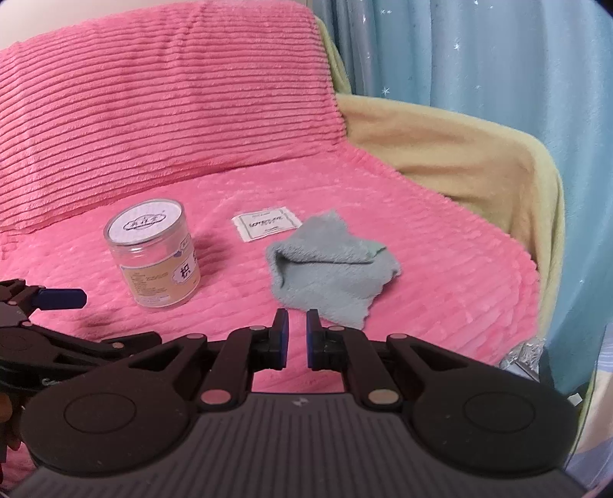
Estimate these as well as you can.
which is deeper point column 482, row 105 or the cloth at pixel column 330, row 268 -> Point column 482, row 105
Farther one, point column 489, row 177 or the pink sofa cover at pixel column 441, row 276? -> Point column 489, row 177
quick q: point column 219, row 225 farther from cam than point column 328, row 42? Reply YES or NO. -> NO
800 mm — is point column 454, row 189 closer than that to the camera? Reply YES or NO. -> YES
